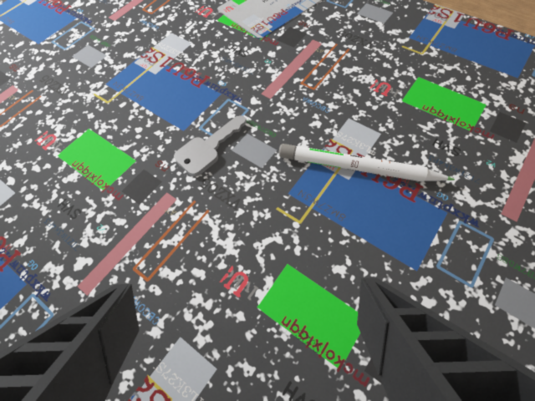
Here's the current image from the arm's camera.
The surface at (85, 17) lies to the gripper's left.
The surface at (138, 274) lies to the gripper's left.
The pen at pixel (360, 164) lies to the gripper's right.
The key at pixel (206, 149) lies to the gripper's left.
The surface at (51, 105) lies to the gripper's left.
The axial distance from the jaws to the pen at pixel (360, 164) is 9.2 centimetres.
